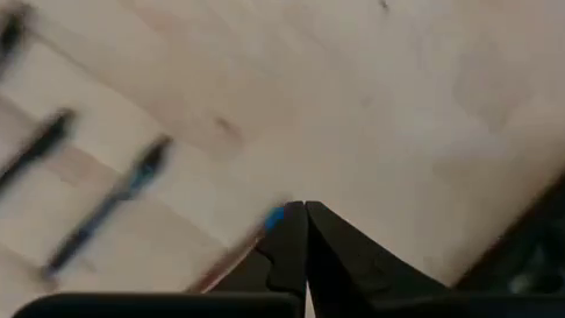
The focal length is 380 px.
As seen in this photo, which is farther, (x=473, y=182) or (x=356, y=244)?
(x=473, y=182)

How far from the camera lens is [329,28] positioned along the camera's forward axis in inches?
8.94

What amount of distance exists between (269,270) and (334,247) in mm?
16

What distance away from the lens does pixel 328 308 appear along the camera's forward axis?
3.13 inches

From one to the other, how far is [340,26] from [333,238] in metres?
0.178

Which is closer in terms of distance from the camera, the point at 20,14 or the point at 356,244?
the point at 356,244

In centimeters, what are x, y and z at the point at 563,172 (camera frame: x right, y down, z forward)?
(20.1, 1.0, 27.5)

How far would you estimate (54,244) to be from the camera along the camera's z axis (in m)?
0.247

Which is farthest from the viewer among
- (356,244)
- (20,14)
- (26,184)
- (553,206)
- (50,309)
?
(553,206)

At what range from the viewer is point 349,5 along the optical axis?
22.4cm

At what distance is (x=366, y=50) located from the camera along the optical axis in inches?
9.19

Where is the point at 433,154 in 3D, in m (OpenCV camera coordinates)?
(0.102, -0.003, 0.260)

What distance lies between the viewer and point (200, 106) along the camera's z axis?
232 millimetres

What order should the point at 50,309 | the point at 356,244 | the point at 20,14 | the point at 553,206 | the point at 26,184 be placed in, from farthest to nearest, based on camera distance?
the point at 553,206 > the point at 26,184 > the point at 20,14 > the point at 356,244 > the point at 50,309

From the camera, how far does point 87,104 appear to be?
0.733 feet

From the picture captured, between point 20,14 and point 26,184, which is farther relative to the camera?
point 26,184

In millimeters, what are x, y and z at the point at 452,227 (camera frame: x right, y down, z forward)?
(124, 50, 280)

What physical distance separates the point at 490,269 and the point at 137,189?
0.839 feet

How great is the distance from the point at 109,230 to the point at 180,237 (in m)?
0.048

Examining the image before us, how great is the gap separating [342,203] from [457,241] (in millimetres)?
96

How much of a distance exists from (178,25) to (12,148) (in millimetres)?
130

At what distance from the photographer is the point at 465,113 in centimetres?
25.3

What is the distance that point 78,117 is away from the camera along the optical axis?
225 mm
